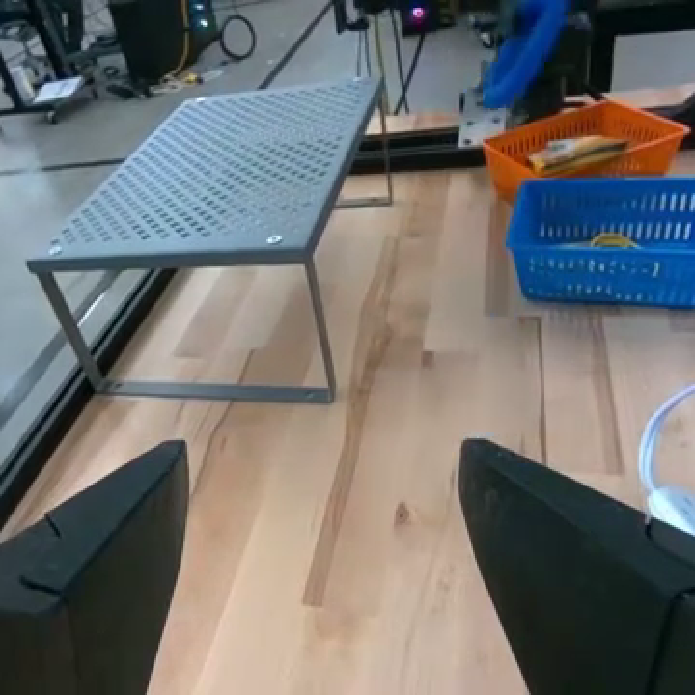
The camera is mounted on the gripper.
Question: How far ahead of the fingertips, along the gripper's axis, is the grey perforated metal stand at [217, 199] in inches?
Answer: roughly 15.0in

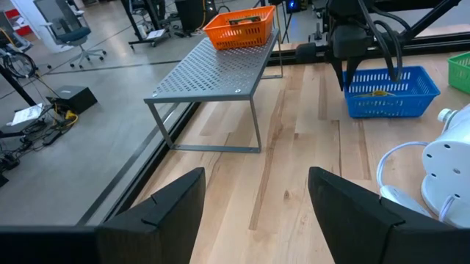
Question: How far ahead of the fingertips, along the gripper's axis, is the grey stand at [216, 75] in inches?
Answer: roughly 15.0in

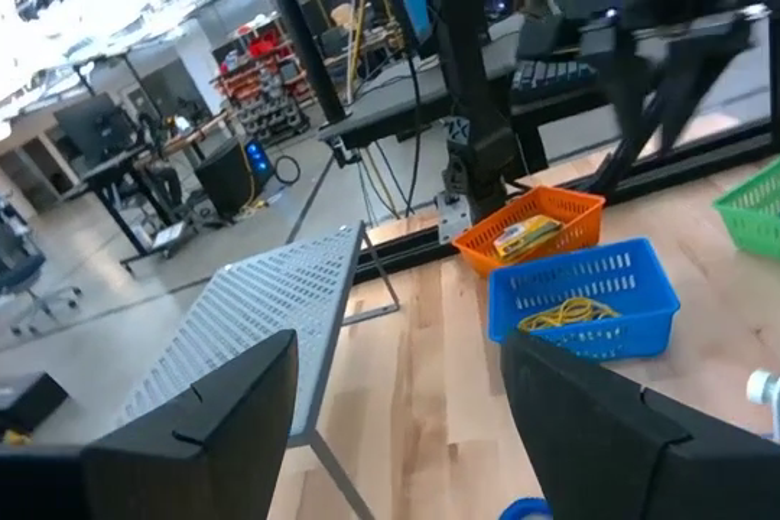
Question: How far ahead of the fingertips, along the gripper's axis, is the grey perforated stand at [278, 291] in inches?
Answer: roughly 14.3in

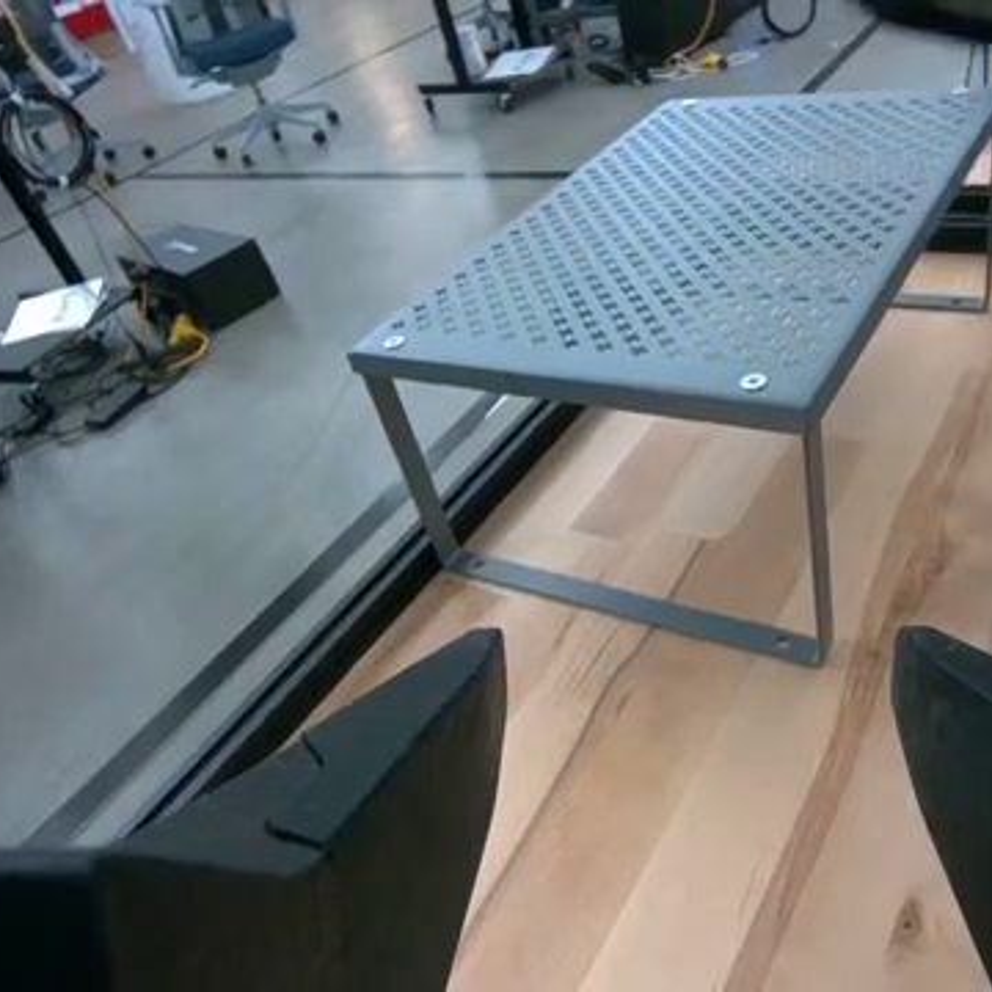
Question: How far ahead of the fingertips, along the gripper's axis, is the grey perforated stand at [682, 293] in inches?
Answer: roughly 11.3in

